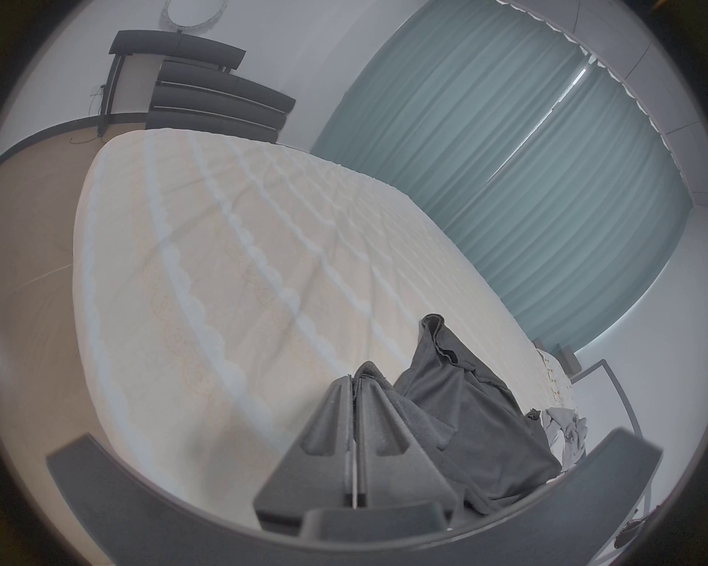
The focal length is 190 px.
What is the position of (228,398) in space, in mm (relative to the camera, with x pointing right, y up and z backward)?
(-78, -73, -95)

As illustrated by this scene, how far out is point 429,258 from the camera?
525mm

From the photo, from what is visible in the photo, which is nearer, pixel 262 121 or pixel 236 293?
pixel 236 293

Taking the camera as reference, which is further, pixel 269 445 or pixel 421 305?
pixel 421 305

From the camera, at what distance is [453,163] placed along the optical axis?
4.124 feet

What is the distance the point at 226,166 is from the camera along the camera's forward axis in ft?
0.76

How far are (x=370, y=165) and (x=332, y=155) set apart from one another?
0.48 meters

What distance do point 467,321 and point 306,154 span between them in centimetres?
60.1

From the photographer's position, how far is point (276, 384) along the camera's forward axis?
119 millimetres

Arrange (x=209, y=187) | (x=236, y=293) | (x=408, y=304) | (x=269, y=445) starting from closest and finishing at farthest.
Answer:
(x=269, y=445)
(x=236, y=293)
(x=209, y=187)
(x=408, y=304)

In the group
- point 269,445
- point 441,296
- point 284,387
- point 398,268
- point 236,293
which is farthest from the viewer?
point 441,296

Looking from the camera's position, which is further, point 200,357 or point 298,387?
point 298,387

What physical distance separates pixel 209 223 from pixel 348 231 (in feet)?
0.70

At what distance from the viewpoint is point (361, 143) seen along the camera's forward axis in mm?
1594

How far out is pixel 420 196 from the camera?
1.48m

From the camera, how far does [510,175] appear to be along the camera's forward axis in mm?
1055

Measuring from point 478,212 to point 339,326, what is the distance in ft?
5.19

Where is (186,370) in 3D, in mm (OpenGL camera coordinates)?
(-104, -55, -89)

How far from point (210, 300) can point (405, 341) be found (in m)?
0.21

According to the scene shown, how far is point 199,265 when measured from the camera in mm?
134

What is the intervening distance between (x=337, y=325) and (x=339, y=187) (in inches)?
15.43

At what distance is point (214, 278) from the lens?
5.40 inches

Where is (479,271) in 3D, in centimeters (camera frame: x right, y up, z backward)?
(102.9, 9.2, -137.8)
